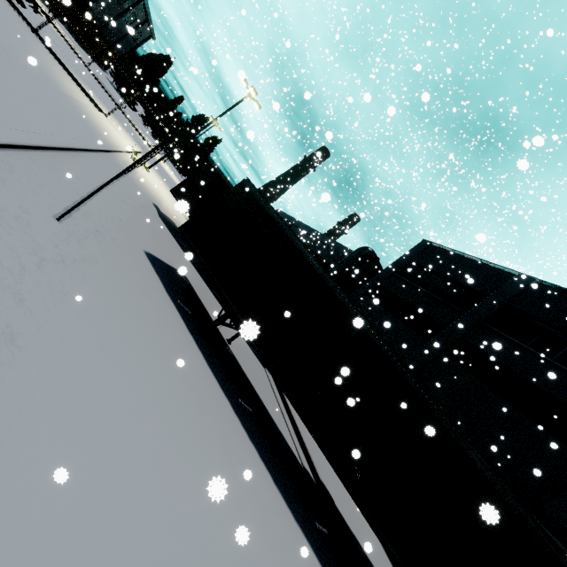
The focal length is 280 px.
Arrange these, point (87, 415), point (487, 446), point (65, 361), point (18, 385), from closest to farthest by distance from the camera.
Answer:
1. point (18, 385)
2. point (87, 415)
3. point (65, 361)
4. point (487, 446)

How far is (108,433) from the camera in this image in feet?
11.8

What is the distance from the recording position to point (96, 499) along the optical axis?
2945mm

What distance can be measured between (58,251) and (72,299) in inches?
40.8

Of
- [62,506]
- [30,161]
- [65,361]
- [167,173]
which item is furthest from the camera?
[167,173]

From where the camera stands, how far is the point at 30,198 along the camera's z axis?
532 cm

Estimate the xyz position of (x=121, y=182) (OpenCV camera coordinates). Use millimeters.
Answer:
(-7018, -4403, 12305)

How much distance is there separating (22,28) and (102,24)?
58988 mm

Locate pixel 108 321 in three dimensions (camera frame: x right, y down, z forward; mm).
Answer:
(-3178, 684, 5148)

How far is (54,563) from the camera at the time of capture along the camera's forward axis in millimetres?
2340

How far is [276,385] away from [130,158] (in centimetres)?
1708

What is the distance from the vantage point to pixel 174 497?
12.6 ft

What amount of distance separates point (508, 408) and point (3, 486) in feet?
56.3

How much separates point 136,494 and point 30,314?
2.62 meters

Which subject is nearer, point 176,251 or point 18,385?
point 18,385

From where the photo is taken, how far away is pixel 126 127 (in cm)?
3020

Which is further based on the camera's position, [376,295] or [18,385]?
[376,295]

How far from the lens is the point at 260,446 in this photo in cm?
733

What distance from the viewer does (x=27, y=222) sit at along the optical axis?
15.6 ft

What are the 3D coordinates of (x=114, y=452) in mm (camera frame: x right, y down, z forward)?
(-2075, 2075, 3486)

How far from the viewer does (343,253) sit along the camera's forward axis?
29656mm

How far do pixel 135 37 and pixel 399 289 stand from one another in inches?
3538
